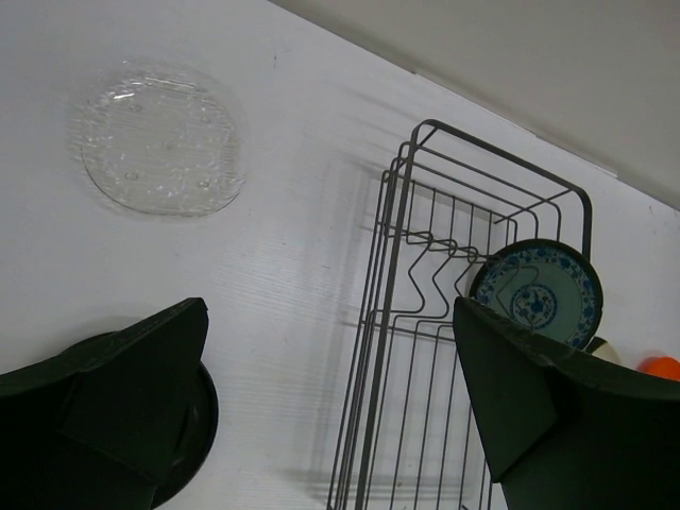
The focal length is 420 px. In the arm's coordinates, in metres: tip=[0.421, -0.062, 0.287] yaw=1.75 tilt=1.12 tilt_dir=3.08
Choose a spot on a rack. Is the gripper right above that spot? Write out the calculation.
Rack: at (459, 199)
Going straight down, the gripper lands at: (212, 323)
Offset right in the picture ≈ 0.299 m
Offset up in the picture ≈ 0.160 m
Picture right, in the arm's axes = (cos(yaw), sin(yaw)) = (cos(1.75), sin(1.75)) = (-0.178, 0.984)
Picture up, in the arm's axes = (-sin(yaw), cos(yaw)) = (-0.984, -0.178)
Move = offset right · picture right + offset up · picture up = 0.299 · (-0.178, 0.984) + 0.160 · (-0.984, -0.178) = (-0.211, 0.266) m
New position = tip + move = (0.421, -0.062) + (-0.211, 0.266) = (0.210, 0.204) m
Distance to move = √((-0.211)² + 0.266²) = 0.340 m
Lined up (within 0.02 m)? 0.340 ≥ 0.02, so no
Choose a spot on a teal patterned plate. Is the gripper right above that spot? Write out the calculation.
Teal patterned plate: at (537, 282)
Going straight down, the gripper lands at: (212, 323)
Offset right in the picture ≈ 0.342 m
Offset up in the picture ≈ 0.046 m
Picture right, in the arm's axes = (cos(yaw), sin(yaw)) = (cos(1.75), sin(1.75)) = (-0.178, 0.984)
Picture up, in the arm's axes = (-sin(yaw), cos(yaw)) = (-0.984, -0.178)
Move = offset right · picture right + offset up · picture up = 0.342 · (-0.178, 0.984) + 0.046 · (-0.984, -0.178) = (-0.106, 0.328) m
New position = tip + move = (0.421, -0.062) + (-0.106, 0.328) = (0.315, 0.266) m
Distance to move = √((-0.106)² + 0.328²) = 0.345 m
Lined up (within 0.02 m)? 0.345 ≥ 0.02, so no
